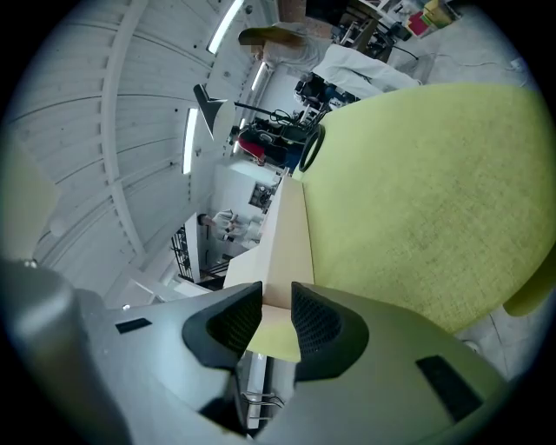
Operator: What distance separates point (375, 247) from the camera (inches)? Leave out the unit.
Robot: 3.2
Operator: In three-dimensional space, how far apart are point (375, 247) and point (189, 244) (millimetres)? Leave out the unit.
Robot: 5563
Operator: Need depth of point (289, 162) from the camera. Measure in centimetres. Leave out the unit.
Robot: 152.8
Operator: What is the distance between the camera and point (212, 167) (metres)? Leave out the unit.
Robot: 3.833
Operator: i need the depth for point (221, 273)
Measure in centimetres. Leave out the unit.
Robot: 558.0
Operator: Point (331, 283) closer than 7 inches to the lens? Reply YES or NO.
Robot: YES
